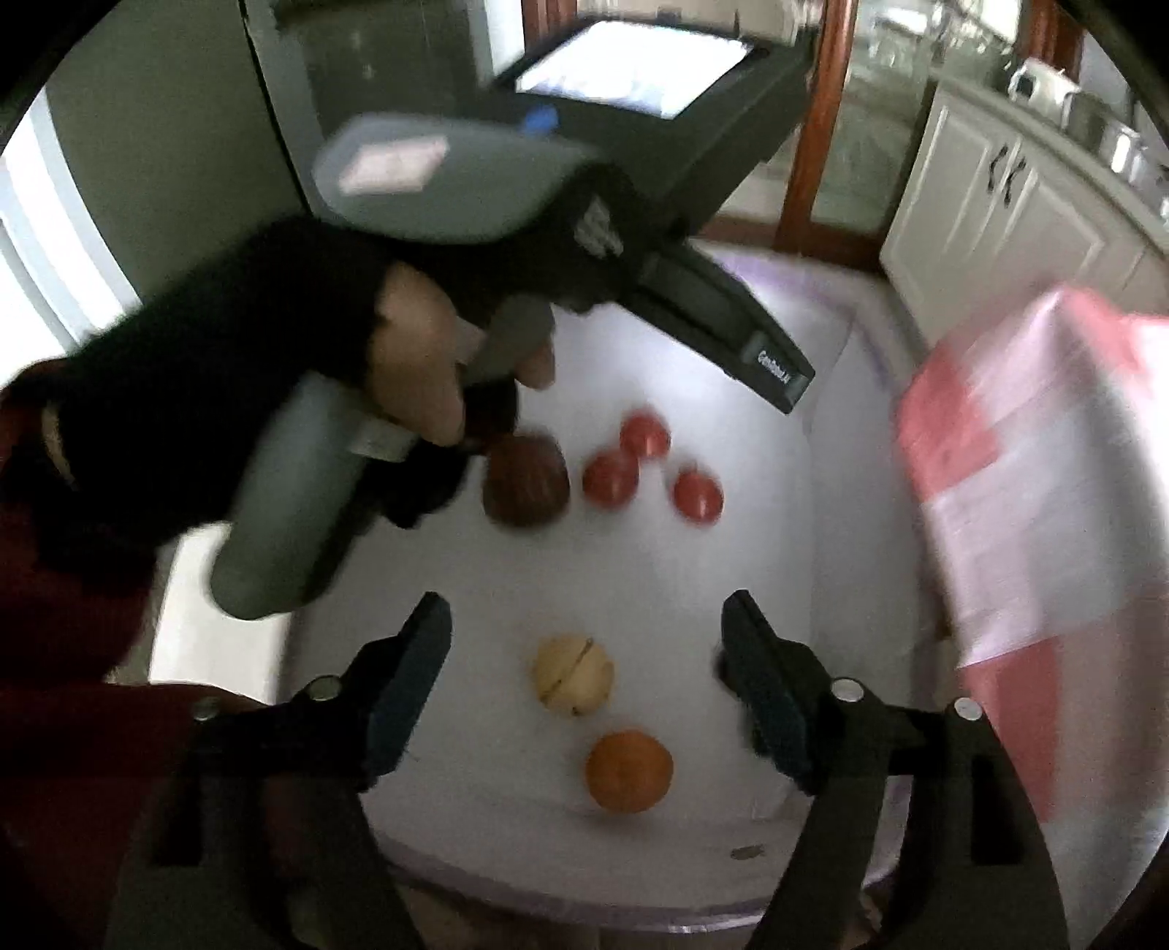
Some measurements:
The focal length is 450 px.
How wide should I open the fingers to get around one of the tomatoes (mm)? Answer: 37 mm
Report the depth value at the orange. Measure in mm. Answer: 196 mm
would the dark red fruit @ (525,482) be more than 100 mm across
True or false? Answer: False
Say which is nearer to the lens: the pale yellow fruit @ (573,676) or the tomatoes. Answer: The pale yellow fruit
